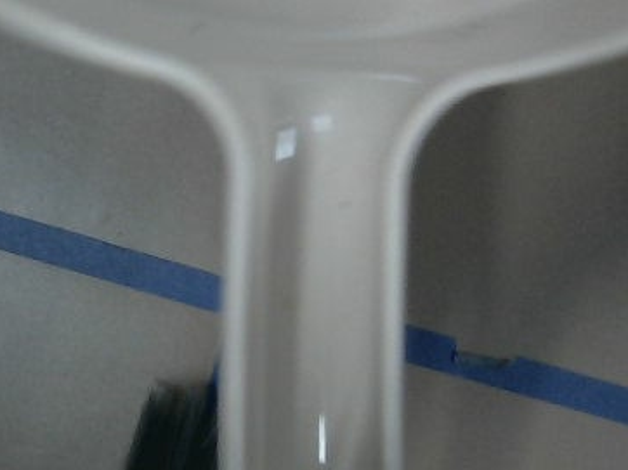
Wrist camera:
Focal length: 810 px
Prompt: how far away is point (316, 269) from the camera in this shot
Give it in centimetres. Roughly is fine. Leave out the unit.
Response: 15

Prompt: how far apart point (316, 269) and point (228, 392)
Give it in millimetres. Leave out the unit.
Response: 27

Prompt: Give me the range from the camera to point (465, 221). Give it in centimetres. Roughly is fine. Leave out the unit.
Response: 21

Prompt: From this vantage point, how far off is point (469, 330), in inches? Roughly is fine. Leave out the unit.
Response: 8

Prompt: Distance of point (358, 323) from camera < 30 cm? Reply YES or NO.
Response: YES

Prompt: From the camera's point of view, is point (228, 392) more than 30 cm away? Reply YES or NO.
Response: NO

